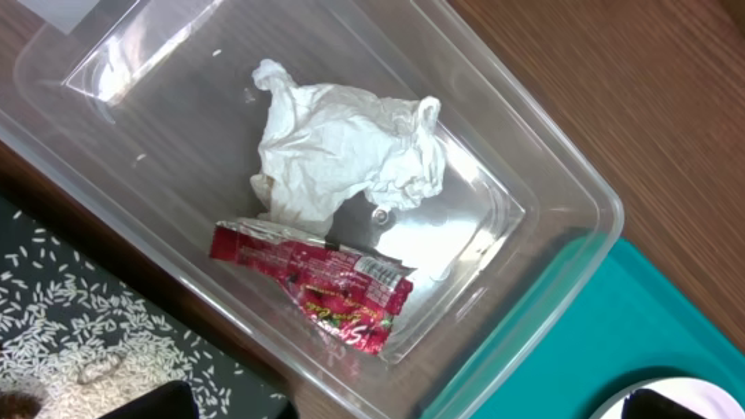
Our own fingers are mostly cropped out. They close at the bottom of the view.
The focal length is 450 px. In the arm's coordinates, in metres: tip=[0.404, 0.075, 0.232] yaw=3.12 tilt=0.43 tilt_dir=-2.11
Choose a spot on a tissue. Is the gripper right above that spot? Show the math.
Tissue: at (350, 143)
Going straight down, the gripper lands at: (341, 271)
Error right in the picture ≈ 0.002 m
Error up in the picture ≈ 0.079 m
Picture right, in the arm's axes = (cos(yaw), sin(yaw)) = (cos(3.12), sin(3.12)) = (-1.000, 0.022)
Picture up, in the arm's axes = (-sin(yaw), cos(yaw)) = (-0.022, -1.000)
Move = error right × picture right + error up × picture up = 0.002 × (-1.000, 0.022) + 0.079 × (-0.022, -1.000) = (-0.004, -0.079) m
Target = tip + move = (0.404, 0.075) + (-0.004, -0.079) = (0.400, -0.004) m
Length of the move = √((-0.004)² + (-0.079)²) = 0.079 m
Lined up (within 0.02 m)? 0.079 ≥ 0.02, so no
